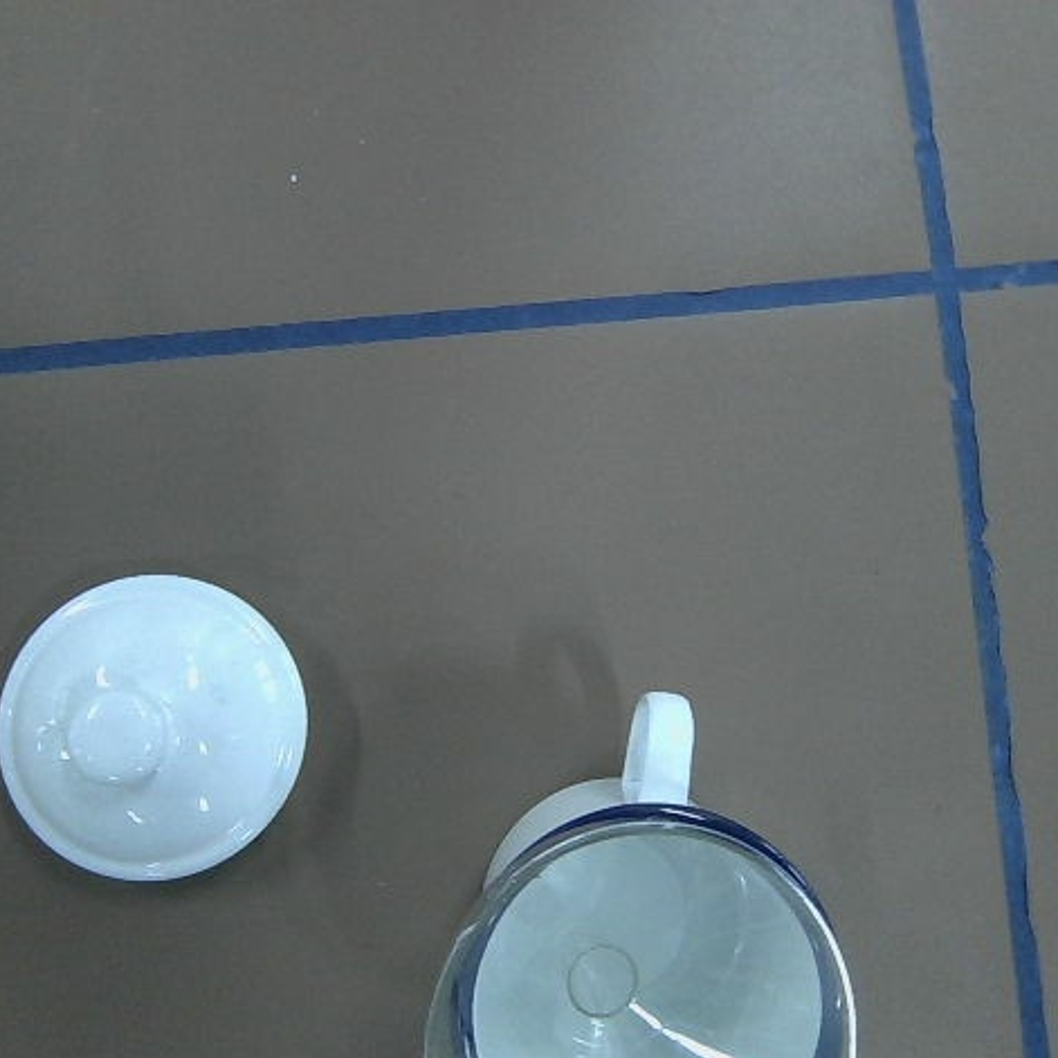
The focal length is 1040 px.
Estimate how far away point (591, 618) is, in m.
0.396
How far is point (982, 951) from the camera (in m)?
0.394
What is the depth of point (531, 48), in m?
0.411
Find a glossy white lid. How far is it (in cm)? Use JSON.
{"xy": [153, 697], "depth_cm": 37.4}
